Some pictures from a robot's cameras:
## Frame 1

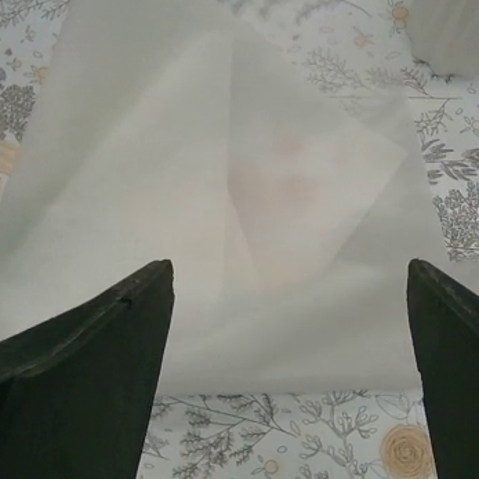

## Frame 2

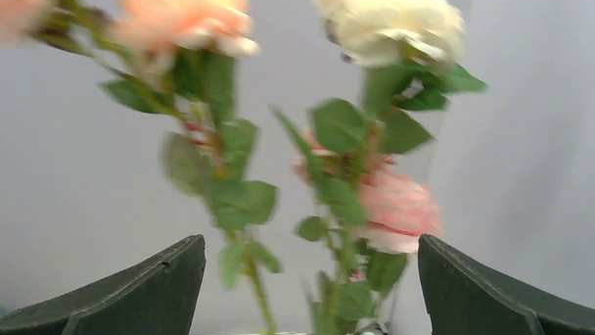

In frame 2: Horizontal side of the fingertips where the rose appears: left
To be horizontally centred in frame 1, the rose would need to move left.
